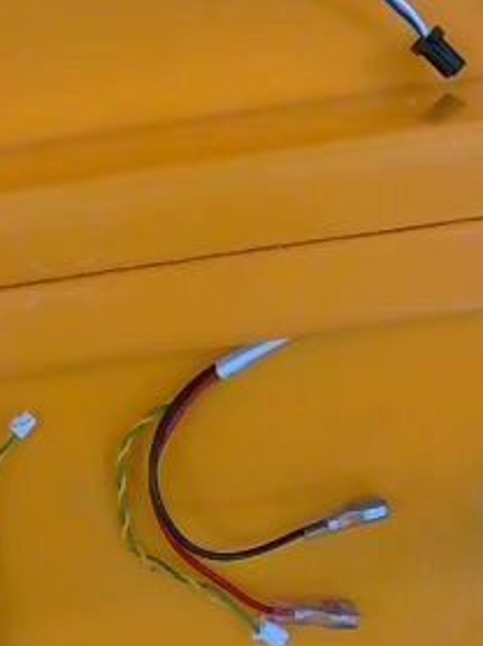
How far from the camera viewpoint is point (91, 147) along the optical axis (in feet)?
0.65

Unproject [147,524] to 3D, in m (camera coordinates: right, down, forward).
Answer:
(-0.024, 0.051, 0.227)

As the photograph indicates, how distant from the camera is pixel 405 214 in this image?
152 mm

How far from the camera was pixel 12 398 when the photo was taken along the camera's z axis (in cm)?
21.7

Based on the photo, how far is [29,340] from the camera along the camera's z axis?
0.494 feet

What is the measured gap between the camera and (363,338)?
0.22 metres

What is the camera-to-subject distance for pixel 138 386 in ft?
0.72

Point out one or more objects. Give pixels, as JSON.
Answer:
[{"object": "cables", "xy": [226, 554]}]

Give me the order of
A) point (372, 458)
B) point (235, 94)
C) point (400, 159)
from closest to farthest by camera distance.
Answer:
1. point (400, 159)
2. point (235, 94)
3. point (372, 458)

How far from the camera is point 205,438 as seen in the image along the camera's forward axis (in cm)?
22.4

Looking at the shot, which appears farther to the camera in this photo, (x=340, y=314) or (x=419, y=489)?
(x=419, y=489)

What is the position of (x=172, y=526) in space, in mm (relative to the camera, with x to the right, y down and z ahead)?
(-17, 52, 228)

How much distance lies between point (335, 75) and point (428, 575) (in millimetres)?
126

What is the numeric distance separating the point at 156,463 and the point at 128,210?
9.1cm

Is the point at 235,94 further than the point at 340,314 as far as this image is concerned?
Yes

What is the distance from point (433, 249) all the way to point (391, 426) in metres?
0.08

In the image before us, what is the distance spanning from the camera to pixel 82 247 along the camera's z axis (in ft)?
0.48

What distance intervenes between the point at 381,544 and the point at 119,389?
7.8 centimetres
